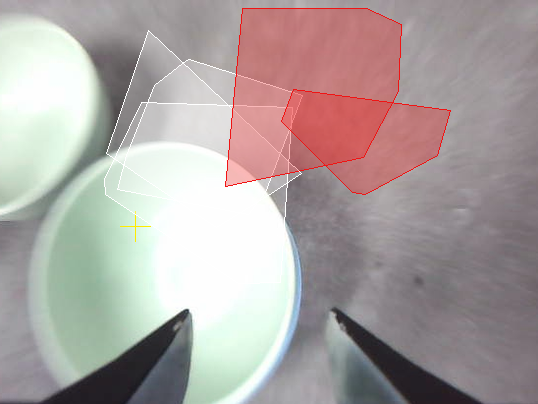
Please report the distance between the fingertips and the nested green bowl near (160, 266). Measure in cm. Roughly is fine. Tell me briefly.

15 centimetres.

